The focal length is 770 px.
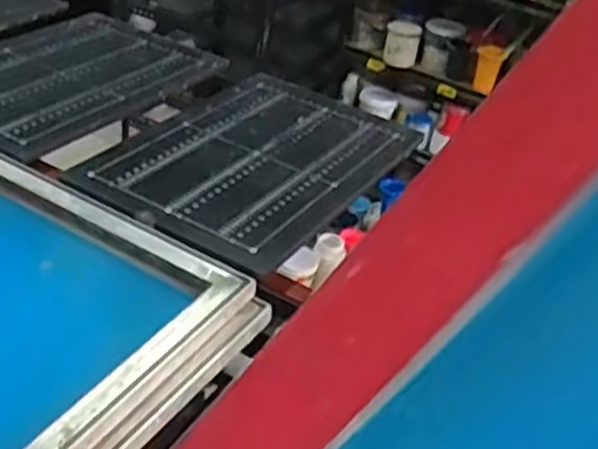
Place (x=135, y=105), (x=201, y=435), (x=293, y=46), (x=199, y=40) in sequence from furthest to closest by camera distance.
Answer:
(x=199, y=40) → (x=293, y=46) → (x=135, y=105) → (x=201, y=435)

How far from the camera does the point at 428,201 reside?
242 millimetres

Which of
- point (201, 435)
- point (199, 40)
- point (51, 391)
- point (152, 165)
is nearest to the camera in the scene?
point (201, 435)

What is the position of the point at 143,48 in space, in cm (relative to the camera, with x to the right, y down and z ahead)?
(-31.9, -36.1, 158.5)

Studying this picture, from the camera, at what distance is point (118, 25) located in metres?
1.65

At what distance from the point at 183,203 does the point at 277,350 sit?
36.70 inches

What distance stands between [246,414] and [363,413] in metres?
0.04

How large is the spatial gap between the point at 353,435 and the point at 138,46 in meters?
1.43

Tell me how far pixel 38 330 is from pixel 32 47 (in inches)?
34.56

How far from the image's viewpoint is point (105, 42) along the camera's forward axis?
158.3cm

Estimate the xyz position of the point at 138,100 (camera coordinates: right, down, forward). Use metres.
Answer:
(-0.297, -0.228, 1.420)

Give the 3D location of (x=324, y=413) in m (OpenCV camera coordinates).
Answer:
(0.009, 0.065, 0.266)

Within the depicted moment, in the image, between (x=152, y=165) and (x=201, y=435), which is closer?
(x=201, y=435)

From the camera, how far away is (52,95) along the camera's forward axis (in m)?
1.38

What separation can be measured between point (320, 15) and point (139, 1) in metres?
0.65

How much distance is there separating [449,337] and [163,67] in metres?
1.37

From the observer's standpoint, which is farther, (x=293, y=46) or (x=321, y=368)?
(x=293, y=46)

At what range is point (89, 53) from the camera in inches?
60.74

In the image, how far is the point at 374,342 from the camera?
0.842 feet

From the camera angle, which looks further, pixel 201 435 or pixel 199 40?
pixel 199 40

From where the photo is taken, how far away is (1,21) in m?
1.62

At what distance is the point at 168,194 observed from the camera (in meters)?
1.22

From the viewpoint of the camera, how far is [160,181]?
1227 mm
